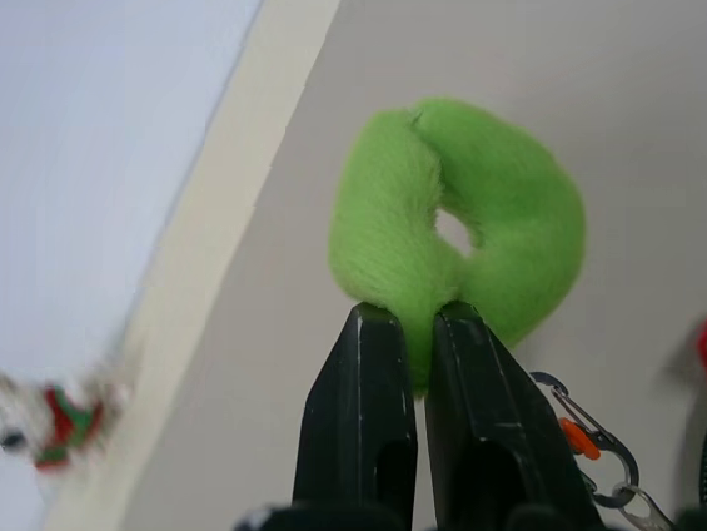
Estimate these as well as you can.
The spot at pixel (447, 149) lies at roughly 102 millimeters from the camera.
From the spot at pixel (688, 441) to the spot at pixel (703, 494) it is 15 millimeters.
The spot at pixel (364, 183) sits 97 millimeters from the camera.
